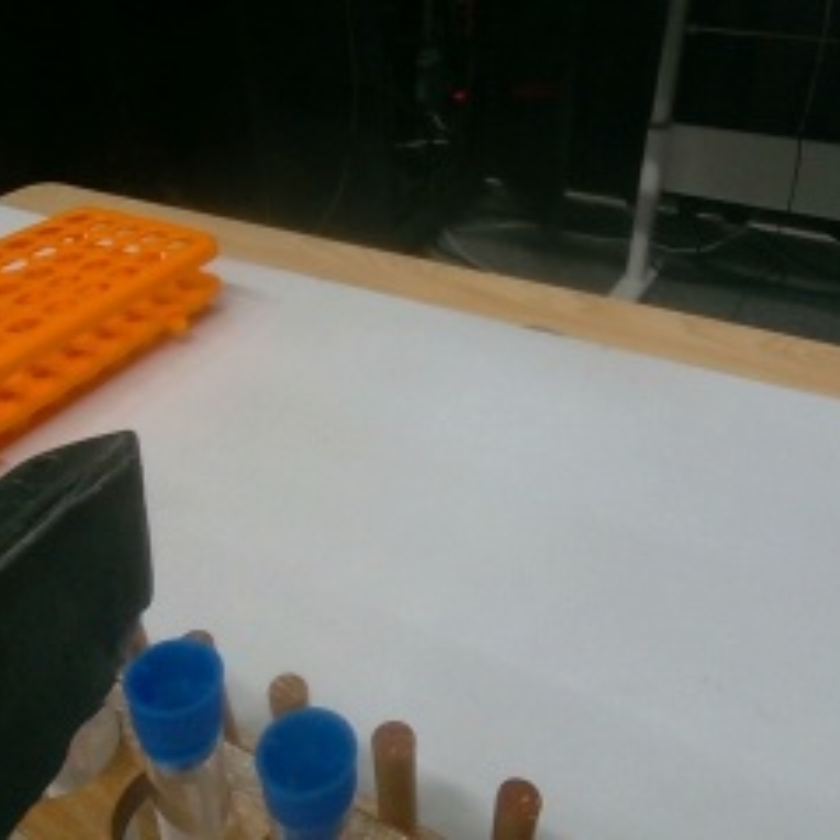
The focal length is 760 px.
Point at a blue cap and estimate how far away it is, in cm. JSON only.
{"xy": [306, 747], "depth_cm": 12.9}
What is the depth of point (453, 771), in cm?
24.4
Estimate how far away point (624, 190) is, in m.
2.183
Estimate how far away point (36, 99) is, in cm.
147.4
